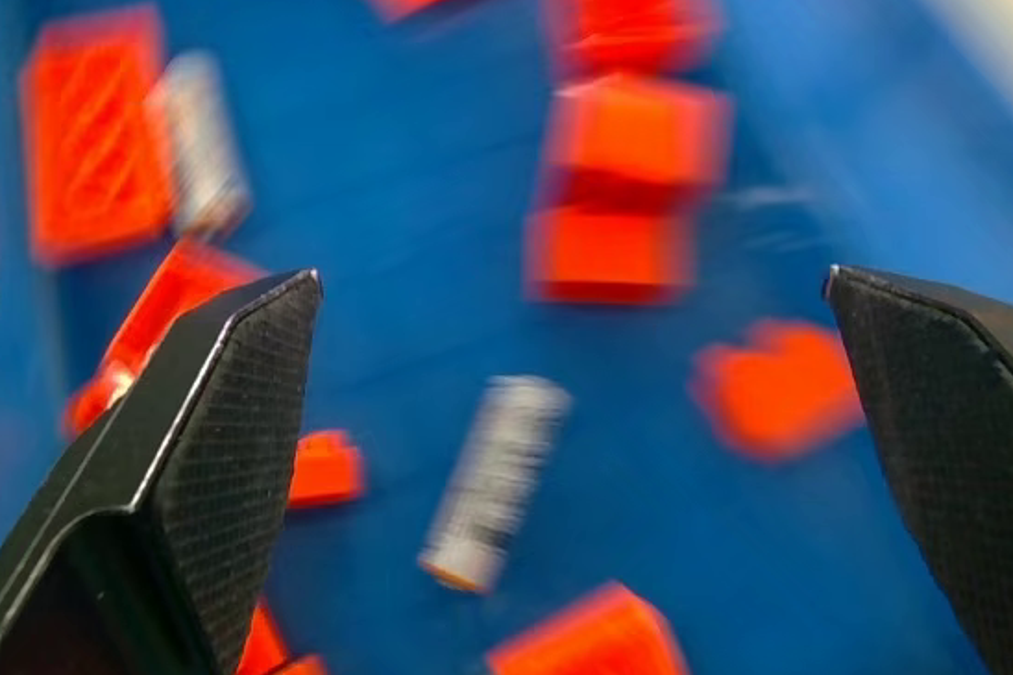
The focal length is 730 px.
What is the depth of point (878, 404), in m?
0.090
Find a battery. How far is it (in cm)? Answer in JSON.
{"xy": [509, 442], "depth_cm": 16.2}
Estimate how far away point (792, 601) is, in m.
0.147
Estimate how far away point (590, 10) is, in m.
0.202
